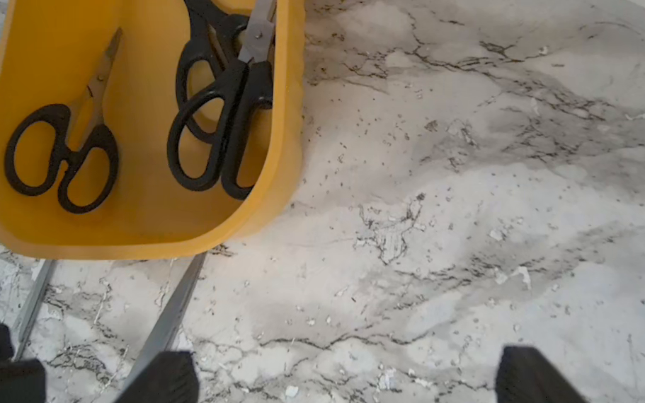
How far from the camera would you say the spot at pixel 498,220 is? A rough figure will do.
24 centimetres
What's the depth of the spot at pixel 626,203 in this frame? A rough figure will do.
22 centimetres
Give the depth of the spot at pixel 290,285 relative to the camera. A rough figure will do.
26 centimetres
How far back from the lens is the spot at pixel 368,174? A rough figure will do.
26 centimetres
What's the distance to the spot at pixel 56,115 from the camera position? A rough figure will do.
26 centimetres
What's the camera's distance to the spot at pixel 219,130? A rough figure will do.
25 centimetres
